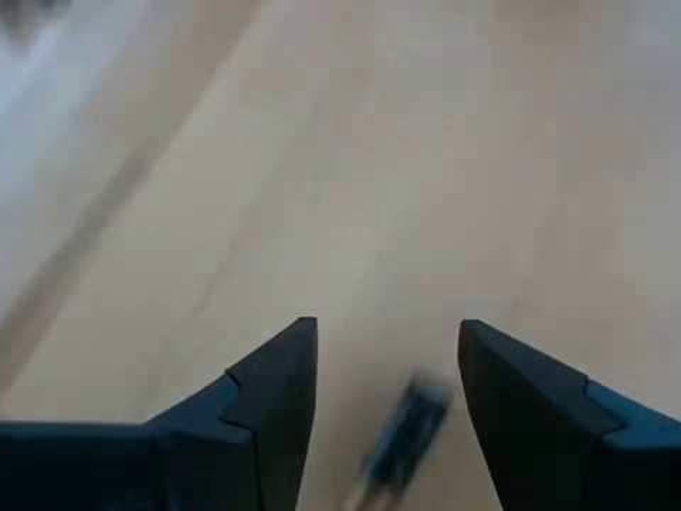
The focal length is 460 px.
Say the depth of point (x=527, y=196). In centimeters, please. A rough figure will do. Estimated at 16 cm.
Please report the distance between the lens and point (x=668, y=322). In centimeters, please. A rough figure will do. Roughly 14 cm.
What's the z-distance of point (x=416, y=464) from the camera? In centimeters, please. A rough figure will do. Looks like 14 cm.
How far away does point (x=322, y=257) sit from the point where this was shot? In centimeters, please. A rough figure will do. Estimated at 16 cm.
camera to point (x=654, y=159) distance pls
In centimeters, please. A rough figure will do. 16 cm, roughly.
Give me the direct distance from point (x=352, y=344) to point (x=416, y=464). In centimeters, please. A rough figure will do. About 4 cm apart.
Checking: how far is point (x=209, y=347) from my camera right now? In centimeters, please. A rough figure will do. Maybe 16 cm.
